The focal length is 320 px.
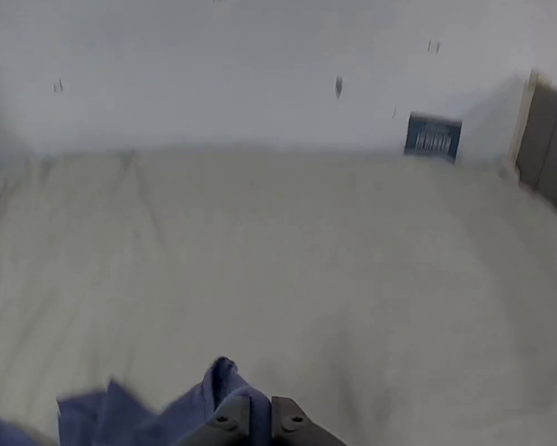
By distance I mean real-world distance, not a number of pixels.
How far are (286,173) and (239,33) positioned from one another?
1.503 ft

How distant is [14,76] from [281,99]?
1074 mm

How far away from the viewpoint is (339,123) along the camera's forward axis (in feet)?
3.056

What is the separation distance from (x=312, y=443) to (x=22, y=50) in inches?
57.00

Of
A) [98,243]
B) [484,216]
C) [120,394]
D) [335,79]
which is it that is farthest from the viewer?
[335,79]

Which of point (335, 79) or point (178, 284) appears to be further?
point (335, 79)

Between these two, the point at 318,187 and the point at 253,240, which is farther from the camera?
the point at 318,187

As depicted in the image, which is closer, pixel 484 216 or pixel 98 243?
pixel 98 243

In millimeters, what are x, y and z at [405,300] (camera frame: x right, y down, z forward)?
(170, 99, 394)

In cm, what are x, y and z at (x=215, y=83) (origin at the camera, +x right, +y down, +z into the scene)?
(-18.8, -42.8, 90.5)

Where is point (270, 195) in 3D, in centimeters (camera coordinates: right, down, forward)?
(-1.5, -5.8, 65.1)

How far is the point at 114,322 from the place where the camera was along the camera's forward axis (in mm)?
364

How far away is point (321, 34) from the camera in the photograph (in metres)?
0.803

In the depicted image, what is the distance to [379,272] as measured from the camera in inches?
17.40

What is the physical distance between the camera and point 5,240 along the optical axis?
52.5 cm

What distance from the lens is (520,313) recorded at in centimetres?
35.6

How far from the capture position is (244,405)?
0.304ft

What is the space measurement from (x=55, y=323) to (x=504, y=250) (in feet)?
2.393

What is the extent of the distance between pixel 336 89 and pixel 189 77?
44.0 cm

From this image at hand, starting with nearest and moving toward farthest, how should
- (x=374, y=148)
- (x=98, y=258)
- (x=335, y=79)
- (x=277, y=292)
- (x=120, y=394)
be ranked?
(x=120, y=394) < (x=277, y=292) < (x=98, y=258) < (x=335, y=79) < (x=374, y=148)

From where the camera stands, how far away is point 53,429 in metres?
0.232

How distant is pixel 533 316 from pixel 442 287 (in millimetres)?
151

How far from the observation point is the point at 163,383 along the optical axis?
29.6 cm
